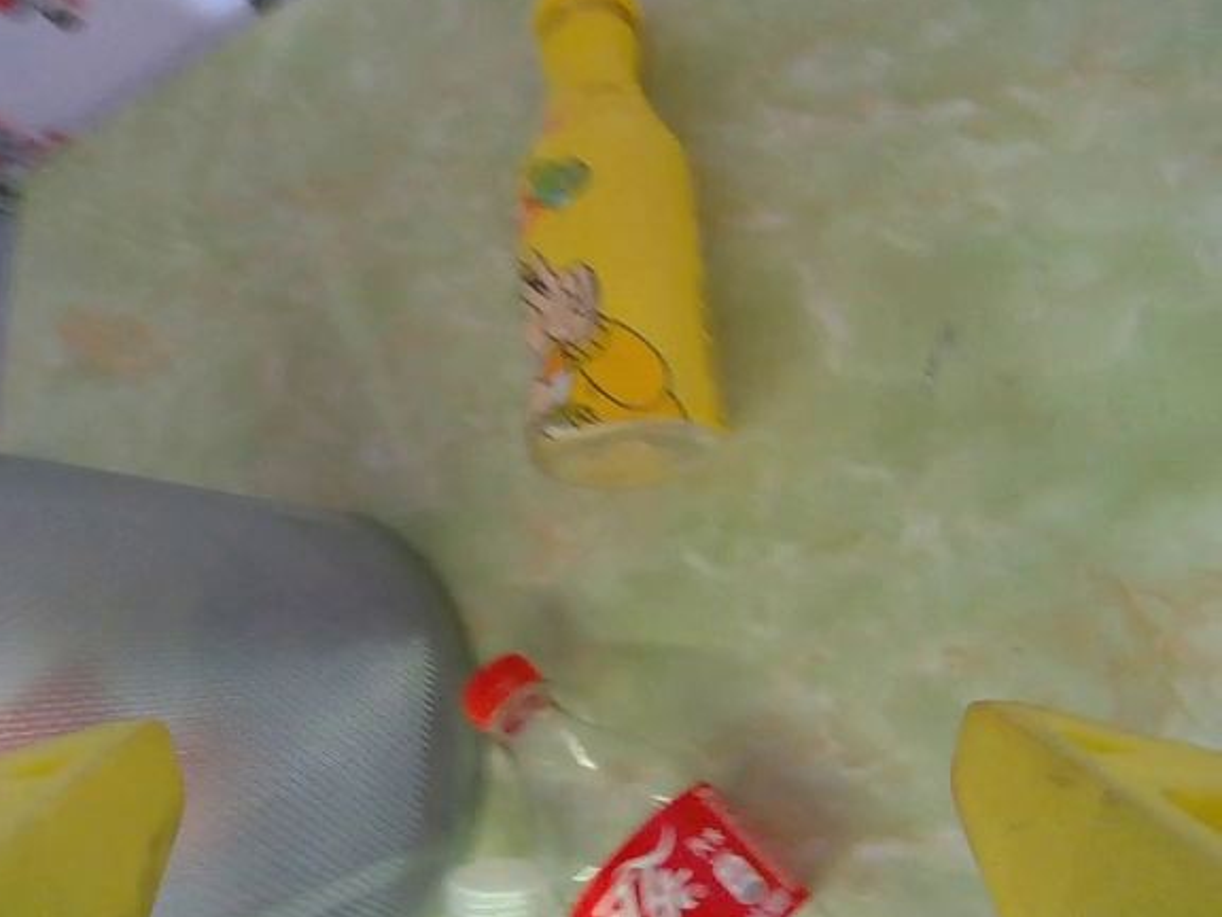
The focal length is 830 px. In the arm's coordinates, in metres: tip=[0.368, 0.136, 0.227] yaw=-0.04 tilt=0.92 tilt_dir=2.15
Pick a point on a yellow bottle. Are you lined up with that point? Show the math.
Yellow bottle: at (624, 406)
Going straight down, the gripper lands at: (975, 680)
Error right in the image ≈ -0.070 m
Error up in the image ≈ 0.083 m
Image right, in the arm's axes = (cos(yaw), sin(yaw)) = (cos(-0.04), sin(-0.04)) = (0.999, -0.040)
Image up, in the arm's axes = (-sin(yaw), cos(yaw)) = (0.040, 0.999)
Move = error right * image right + error up * image up = -0.070 * (0.999, -0.040) + 0.083 * (0.040, 0.999) = (-0.067, 0.086) m
Target = tip + move = (0.368, 0.136) + (-0.067, 0.086) = (0.301, 0.222) m
Distance to move = sqrt((-0.067)^2 + 0.086^2) = 0.109 m
Lined up (within 0.02 m)? 0.109 >= 0.02, so no
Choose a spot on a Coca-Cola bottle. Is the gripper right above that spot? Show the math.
Coca-Cola bottle: at (643, 852)
Going straight down, the gripper lands at: (975, 680)
Error right in the image ≈ -0.085 m
Error up in the image ≈ -0.046 m
Image right, in the arm's axes = (cos(yaw), sin(yaw)) = (cos(-0.04), sin(-0.04)) = (0.999, -0.040)
Image up, in the arm's axes = (-sin(yaw), cos(yaw)) = (0.040, 0.999)
Move = error right * image right + error up * image up = -0.085 * (0.999, -0.040) + (-0.046) * (0.040, 0.999) = (-0.087, -0.043) m
Target = tip + move = (0.368, 0.136) + (-0.087, -0.043) = (0.281, 0.093) m
Distance to move = sqrt((-0.087)^2 + (-0.043)^2) = 0.097 m
Lined up (within 0.02 m)? 0.097 >= 0.02, so no
